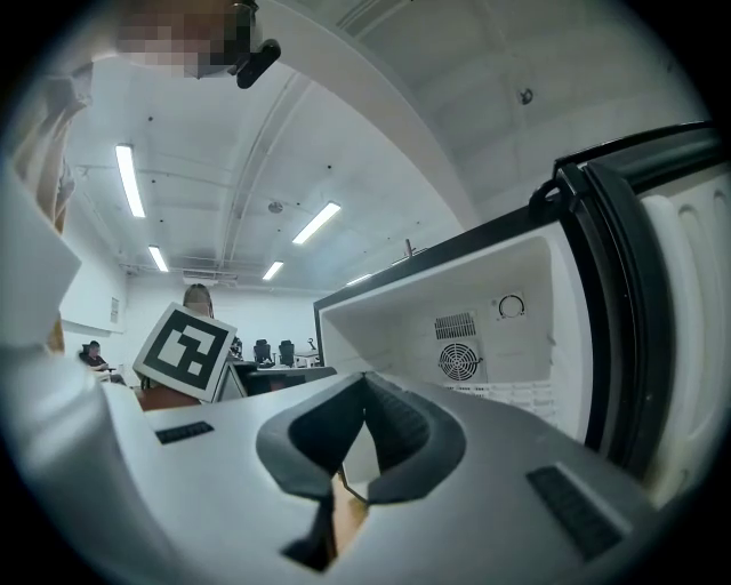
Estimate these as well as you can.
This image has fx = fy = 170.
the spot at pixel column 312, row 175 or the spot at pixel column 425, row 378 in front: The spot at pixel column 425, row 378
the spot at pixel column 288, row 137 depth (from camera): 1.7 metres
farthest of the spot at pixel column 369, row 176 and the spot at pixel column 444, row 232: The spot at pixel column 444, row 232
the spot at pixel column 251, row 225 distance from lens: 3.2 metres
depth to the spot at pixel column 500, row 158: 2.3 metres
